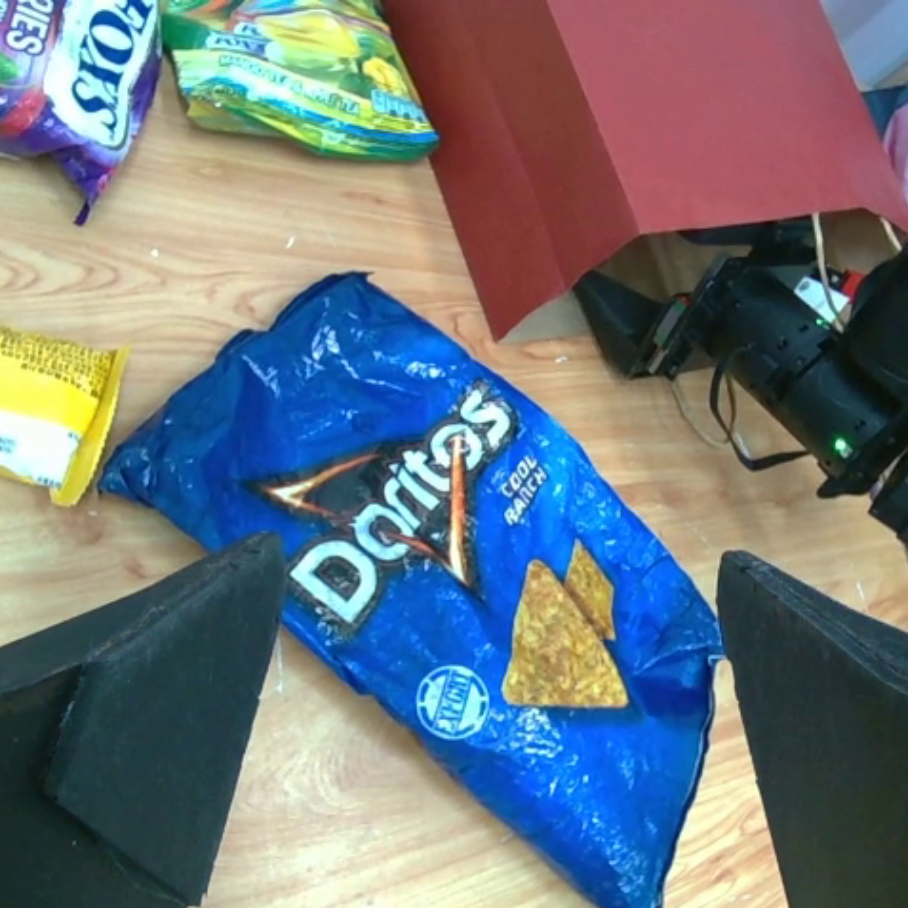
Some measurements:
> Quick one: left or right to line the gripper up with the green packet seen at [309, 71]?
left
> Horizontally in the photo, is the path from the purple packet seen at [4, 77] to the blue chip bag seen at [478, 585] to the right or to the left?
right
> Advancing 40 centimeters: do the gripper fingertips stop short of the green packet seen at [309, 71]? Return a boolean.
false
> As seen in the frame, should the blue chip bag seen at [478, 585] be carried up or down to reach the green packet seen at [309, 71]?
up
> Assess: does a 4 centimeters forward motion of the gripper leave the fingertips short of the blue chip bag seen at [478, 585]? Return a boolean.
true
